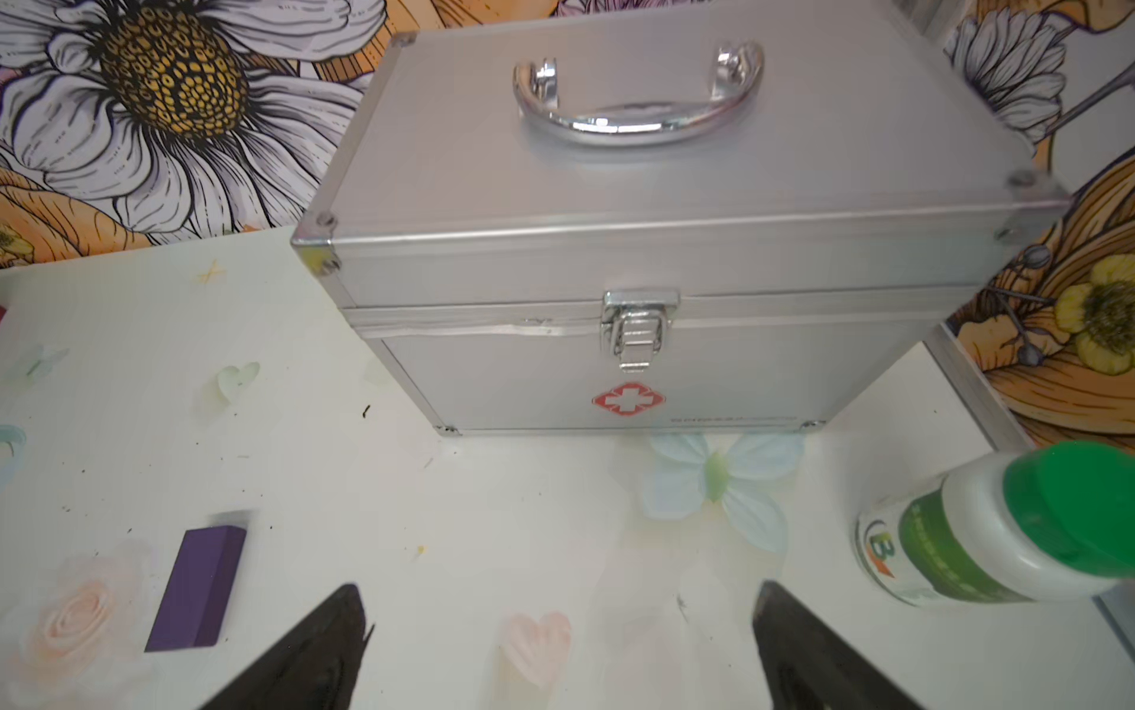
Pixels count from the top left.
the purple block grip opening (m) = 0.04
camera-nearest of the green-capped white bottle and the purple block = green-capped white bottle
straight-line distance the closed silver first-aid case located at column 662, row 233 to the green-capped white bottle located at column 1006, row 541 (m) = 0.16
